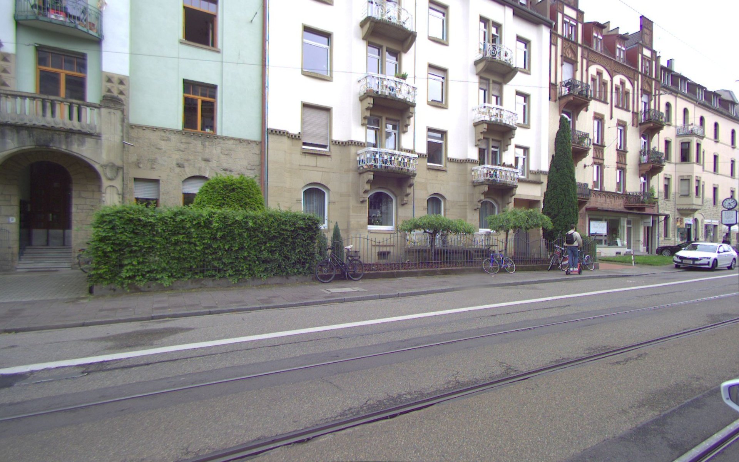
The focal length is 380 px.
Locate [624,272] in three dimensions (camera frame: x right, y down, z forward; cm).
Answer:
(1154, 167, 1735)

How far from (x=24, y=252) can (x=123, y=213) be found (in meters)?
7.05

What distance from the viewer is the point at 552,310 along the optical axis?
776 centimetres

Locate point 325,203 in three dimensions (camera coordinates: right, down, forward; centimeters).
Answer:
(-226, -140, 1851)

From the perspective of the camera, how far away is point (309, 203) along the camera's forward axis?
1856 cm

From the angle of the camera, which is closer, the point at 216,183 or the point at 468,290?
the point at 468,290

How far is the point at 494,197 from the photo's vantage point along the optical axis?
23794 millimetres

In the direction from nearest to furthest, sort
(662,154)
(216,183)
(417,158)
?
(216,183), (417,158), (662,154)

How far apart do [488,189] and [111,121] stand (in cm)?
1931

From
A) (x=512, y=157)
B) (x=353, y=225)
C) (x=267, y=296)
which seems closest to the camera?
(x=267, y=296)

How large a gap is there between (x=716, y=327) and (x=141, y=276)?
463 inches

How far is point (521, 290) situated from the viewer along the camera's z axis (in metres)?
10.6

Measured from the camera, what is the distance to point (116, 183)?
40.1 feet

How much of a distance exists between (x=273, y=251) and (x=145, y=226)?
321 centimetres

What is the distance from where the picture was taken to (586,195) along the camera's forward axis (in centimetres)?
2783

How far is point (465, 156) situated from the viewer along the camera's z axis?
22357 millimetres

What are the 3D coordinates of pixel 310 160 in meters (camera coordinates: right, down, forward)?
(-2.89, -3.34, 17.87)

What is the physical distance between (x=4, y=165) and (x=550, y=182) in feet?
71.9

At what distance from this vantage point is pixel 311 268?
1153 cm

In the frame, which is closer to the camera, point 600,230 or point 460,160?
point 460,160

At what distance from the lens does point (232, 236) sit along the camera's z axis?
10291 mm

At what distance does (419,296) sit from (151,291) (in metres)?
6.41

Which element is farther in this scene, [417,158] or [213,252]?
[417,158]
